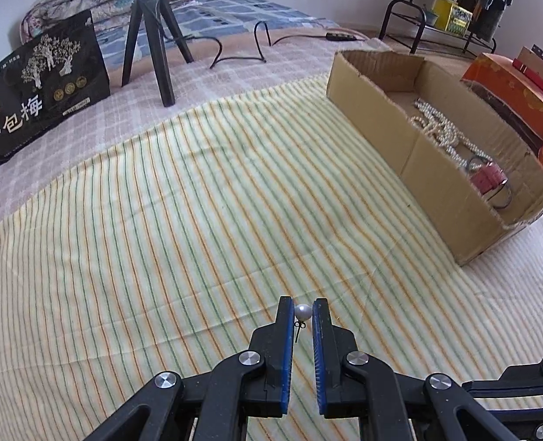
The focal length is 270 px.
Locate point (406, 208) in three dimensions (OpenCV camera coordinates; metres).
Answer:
(0.114, -0.012, 0.211)

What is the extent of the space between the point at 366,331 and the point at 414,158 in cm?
14.4

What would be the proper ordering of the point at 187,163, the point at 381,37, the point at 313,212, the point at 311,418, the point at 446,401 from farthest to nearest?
1. the point at 381,37
2. the point at 187,163
3. the point at 313,212
4. the point at 311,418
5. the point at 446,401

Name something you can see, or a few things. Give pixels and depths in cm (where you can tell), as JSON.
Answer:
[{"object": "tripod", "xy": [153, 40], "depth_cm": 25.7}, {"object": "striped sheet", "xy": [147, 232], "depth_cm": 19.0}, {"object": "dark ring", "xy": [501, 195]}, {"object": "cardboard box", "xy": [392, 135], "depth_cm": 21.6}, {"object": "black bag", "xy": [37, 92]}, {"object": "pearl earring", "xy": [303, 311], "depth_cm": 11.6}]

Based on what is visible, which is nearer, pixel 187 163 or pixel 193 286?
pixel 193 286

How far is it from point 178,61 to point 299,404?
18.77 inches

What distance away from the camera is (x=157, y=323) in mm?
153

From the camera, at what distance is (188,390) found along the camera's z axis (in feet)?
0.22

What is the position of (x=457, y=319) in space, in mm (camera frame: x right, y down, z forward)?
(137, 73, 156)

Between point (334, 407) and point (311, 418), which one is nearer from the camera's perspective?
point (334, 407)

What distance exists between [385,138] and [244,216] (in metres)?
0.15

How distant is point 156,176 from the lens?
221 millimetres

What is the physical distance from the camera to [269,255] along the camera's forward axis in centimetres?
18.2

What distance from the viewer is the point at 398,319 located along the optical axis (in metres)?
0.16

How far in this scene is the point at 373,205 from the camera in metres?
0.21

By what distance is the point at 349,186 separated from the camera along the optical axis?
219 mm

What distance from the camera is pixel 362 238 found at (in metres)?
0.19

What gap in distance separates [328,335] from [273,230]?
11.4 cm
